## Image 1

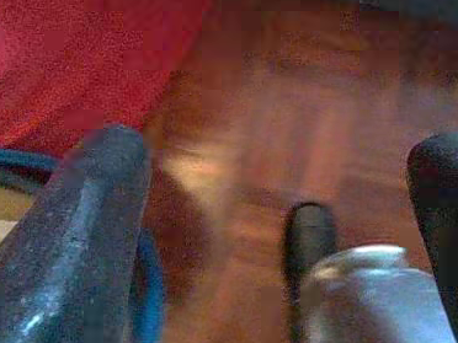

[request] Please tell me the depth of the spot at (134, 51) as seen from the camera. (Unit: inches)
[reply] The camera is 21.9 inches from the spot at (134, 51).
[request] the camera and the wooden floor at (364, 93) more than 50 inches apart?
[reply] no
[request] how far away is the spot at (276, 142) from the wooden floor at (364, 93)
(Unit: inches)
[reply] roughly 5.6 inches
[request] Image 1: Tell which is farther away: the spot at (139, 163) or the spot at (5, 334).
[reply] The spot at (139, 163), by depth.
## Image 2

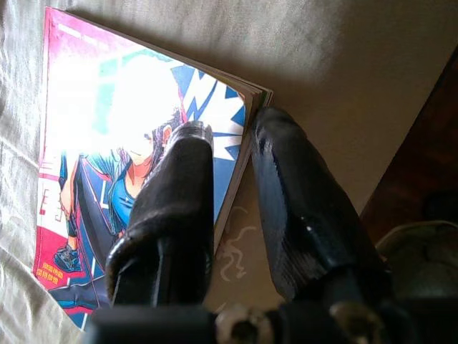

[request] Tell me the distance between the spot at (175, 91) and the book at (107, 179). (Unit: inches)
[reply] Roughly 2.8 inches in a straight line.
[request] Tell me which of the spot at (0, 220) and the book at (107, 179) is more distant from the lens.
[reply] It would be the spot at (0, 220).
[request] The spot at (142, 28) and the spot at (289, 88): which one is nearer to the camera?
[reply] the spot at (289, 88)
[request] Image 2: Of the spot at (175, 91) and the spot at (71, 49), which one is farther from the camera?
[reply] The spot at (71, 49) is the farther one.
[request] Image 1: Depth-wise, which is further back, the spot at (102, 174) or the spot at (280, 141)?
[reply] The spot at (280, 141) lies farther out.
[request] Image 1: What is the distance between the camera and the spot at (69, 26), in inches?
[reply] Around 17.5 inches.
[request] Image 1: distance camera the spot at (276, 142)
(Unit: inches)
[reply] Close to 27.2 inches.
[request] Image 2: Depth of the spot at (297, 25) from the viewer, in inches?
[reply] Roughly 4.2 inches.
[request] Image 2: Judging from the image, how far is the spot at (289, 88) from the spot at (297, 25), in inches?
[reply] I get 0.9 inches.
